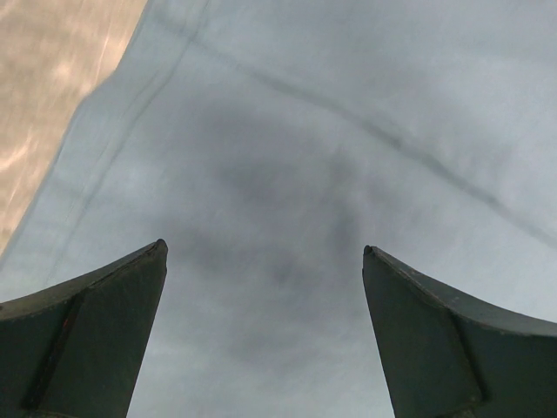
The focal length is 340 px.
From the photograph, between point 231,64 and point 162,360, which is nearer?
point 231,64

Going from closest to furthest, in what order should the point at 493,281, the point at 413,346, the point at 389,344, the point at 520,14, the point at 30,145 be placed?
the point at 413,346 → the point at 389,344 → the point at 30,145 → the point at 520,14 → the point at 493,281

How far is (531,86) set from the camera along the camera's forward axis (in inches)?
8.42

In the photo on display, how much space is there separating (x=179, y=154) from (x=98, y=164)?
1.71 inches

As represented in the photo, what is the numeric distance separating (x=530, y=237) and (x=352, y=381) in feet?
0.536

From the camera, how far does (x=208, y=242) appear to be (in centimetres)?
20.3

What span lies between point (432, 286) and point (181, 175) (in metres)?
0.143

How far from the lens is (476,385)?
0.064m

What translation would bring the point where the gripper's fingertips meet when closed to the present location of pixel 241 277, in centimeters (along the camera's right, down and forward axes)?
(-1.6, 2.3, 6.2)

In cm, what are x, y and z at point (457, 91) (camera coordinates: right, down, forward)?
(11.0, -7.4, 20.7)

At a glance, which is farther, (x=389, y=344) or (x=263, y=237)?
(x=263, y=237)

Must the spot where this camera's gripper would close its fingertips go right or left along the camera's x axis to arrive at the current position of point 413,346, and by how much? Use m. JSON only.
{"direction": "right", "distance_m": 0.044}

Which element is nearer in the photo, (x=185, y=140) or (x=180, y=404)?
(x=185, y=140)

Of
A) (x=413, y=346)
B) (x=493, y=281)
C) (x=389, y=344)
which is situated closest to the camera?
(x=413, y=346)

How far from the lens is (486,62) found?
206 millimetres

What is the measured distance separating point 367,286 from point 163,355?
0.475 ft

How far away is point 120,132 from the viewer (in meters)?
0.182

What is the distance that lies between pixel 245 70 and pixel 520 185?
196mm

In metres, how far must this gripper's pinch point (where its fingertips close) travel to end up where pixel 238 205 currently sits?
0.058

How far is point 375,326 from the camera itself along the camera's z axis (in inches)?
5.16

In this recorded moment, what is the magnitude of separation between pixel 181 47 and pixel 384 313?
161 mm

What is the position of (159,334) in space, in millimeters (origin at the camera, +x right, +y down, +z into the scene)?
(-73, 77, 211)

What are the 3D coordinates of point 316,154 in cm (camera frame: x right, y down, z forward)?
(2.3, -3.3, 20.2)

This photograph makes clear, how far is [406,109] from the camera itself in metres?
0.204

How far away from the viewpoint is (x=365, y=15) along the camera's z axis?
18.8cm

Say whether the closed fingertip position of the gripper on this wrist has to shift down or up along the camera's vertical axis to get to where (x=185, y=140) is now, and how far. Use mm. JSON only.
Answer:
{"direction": "up", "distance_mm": 57}

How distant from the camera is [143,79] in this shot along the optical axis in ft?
0.584
